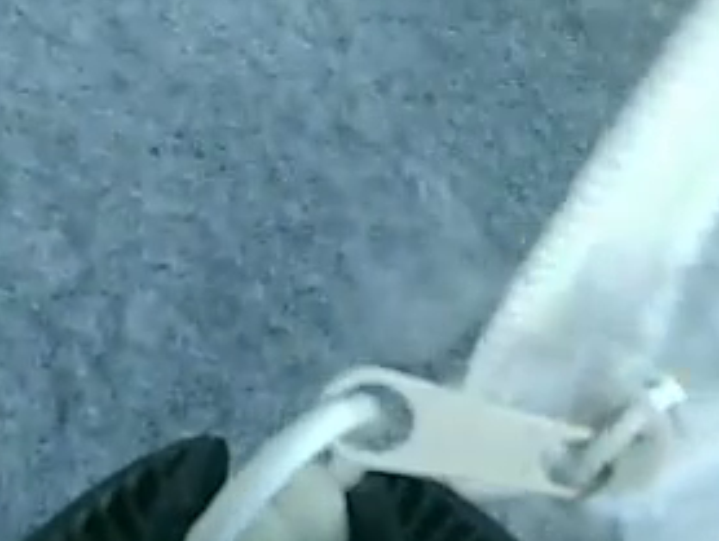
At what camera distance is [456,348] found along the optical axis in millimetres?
248

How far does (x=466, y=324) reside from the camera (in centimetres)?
25.2

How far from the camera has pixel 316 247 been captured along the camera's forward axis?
24.8 cm

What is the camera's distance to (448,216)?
26.7 cm

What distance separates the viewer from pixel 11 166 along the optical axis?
0.757 ft

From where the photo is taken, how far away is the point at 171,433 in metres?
0.21

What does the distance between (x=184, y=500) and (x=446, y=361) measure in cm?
13.3

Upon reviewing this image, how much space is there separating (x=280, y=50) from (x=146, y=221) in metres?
0.06

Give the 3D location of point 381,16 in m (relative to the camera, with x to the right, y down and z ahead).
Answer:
(0.006, -0.064, 0.294)

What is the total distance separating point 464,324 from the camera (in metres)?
0.25

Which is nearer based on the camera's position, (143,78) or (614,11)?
(143,78)

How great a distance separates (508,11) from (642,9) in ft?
0.16

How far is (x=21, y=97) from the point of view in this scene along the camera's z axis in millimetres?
241

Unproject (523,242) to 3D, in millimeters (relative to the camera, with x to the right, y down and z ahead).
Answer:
(38, -7, 271)

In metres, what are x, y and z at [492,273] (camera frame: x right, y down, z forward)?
(0.030, 0.001, 0.262)

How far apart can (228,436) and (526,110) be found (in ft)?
0.41

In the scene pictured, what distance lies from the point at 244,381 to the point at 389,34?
108mm

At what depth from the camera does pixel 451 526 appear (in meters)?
0.11
